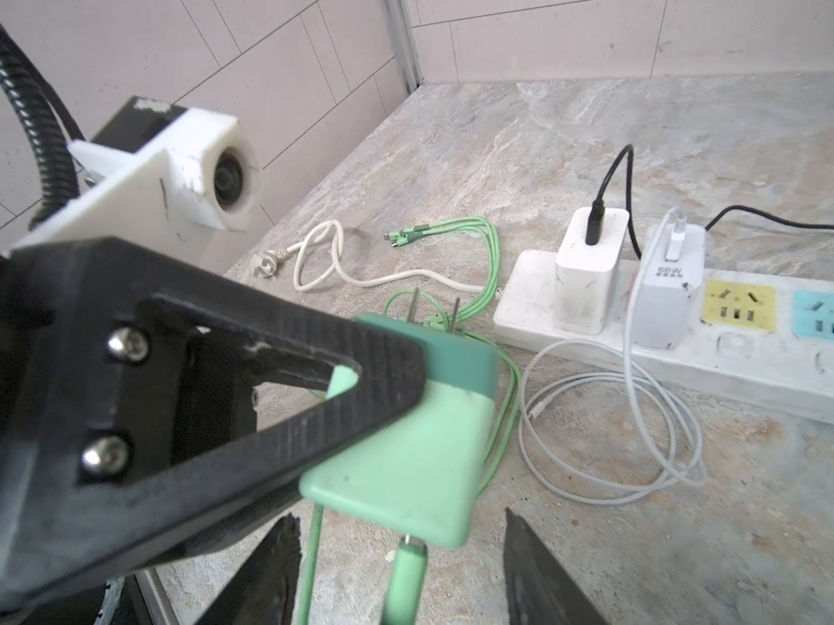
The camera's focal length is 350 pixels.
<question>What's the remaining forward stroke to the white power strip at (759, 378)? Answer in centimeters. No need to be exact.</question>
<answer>10</answer>
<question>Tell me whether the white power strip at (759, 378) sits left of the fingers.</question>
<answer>No</answer>
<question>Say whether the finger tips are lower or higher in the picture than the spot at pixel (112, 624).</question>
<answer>Higher</answer>
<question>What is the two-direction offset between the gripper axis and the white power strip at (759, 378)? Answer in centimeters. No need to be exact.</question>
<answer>right by 21 / down by 2</answer>
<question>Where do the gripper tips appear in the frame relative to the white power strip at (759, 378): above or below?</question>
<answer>Below</answer>
